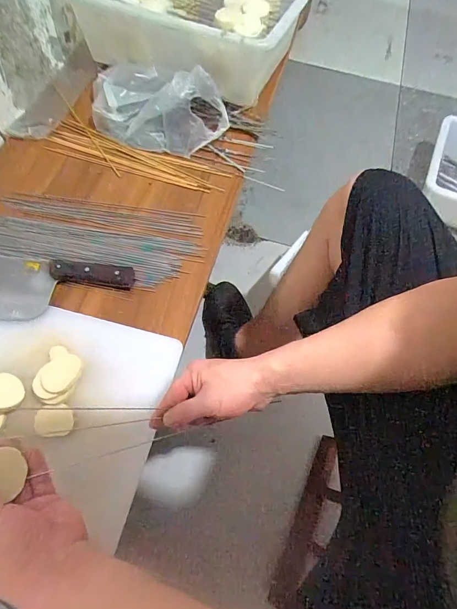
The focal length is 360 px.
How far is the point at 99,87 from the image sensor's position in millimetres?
658

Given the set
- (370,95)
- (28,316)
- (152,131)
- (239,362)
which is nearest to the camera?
(239,362)

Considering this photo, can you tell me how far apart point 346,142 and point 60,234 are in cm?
91.0

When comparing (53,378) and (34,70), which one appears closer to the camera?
(53,378)

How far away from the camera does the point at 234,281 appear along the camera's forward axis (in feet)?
2.934

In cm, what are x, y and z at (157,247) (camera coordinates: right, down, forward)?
(-11.2, -8.9, 56.8)

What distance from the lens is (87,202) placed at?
602 millimetres

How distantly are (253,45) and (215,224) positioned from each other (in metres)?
0.293

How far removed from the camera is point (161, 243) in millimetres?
573

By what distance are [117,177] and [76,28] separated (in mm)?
365

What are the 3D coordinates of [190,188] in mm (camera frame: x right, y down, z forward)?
(-65, -199, 621)

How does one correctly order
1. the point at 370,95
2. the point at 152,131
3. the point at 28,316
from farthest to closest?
1. the point at 370,95
2. the point at 152,131
3. the point at 28,316

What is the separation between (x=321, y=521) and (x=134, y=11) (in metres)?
0.948

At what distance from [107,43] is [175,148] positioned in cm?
26.3

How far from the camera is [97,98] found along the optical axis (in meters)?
0.657

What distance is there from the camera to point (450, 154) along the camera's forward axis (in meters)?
1.021

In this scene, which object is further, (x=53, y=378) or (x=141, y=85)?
(x=141, y=85)

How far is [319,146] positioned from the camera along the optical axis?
1022 mm

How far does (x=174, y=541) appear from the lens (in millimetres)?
634

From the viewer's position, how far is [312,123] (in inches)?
35.56

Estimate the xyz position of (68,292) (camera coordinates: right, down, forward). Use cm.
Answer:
(-22.8, -1.7, 51.7)

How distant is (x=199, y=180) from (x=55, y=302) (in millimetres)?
305
